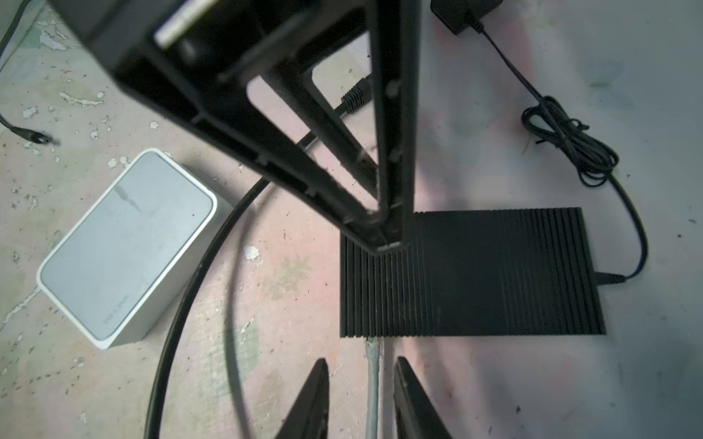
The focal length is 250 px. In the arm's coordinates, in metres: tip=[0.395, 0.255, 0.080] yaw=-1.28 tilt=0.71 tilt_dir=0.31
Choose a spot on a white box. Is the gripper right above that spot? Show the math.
White box: pixel (121, 264)
Going straight down, the gripper lands at: (356, 339)
Offset right in the image: about -0.144 m
Offset up in the image: about 0.044 m
Image right, in the arm's axes = (cos(yaw), sin(yaw)) = (cos(-1.28), sin(-1.28)) = (0.287, -0.958)
Image up, in the arm's axes = (-sin(yaw), cos(yaw)) = (0.958, 0.287)
Move = offset right * image right + offset up * image up = -0.144 * (0.287, -0.958) + 0.044 * (0.958, 0.287) = (0.001, 0.151) m
Goal = tip + move = (0.395, 0.255) + (0.001, 0.151) = (0.396, 0.406) m
Length of the move = sqrt(0.001^2 + 0.151^2) = 0.151 m
Lined up (within 0.02 m)? 0.151 >= 0.02, so no
